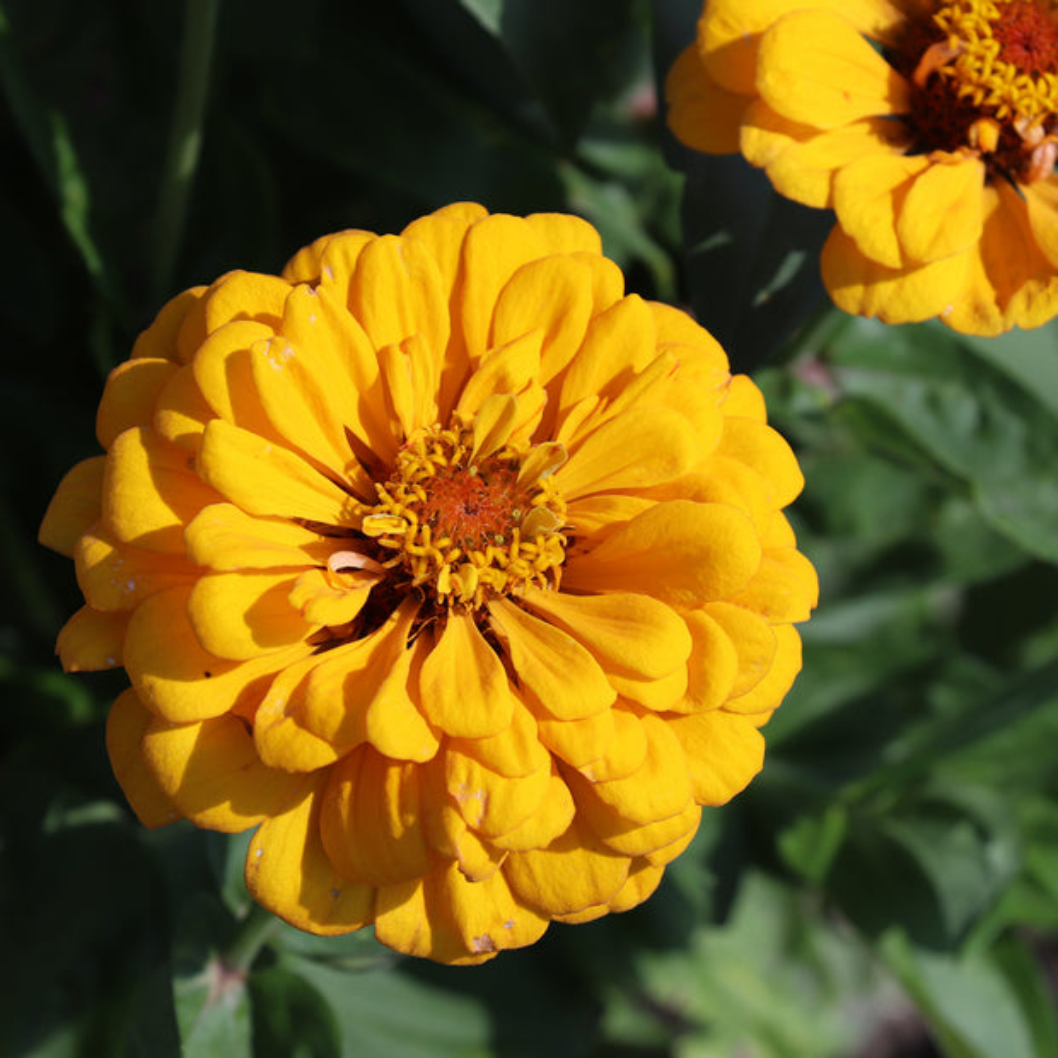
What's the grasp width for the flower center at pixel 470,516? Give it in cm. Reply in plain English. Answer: Somewhere near 2.0 cm.
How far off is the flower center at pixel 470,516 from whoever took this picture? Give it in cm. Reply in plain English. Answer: I'd say 19.9 cm.
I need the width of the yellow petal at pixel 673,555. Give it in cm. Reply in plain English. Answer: That'd be about 1.1 cm.
